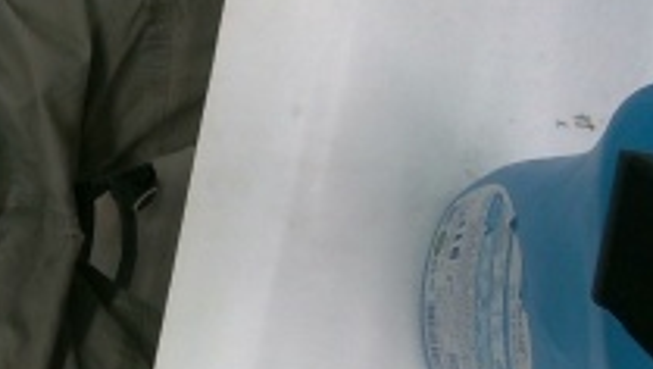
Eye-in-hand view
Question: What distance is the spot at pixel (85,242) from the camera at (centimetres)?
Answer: 41.2 centimetres

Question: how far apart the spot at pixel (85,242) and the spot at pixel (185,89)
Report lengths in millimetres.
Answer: 116 millimetres

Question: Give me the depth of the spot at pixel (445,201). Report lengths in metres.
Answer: 0.302 metres

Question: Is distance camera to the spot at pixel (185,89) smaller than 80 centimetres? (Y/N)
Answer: Y

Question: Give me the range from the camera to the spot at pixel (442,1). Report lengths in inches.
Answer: 12.6 inches

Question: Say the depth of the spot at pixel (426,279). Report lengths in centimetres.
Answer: 28.3 centimetres

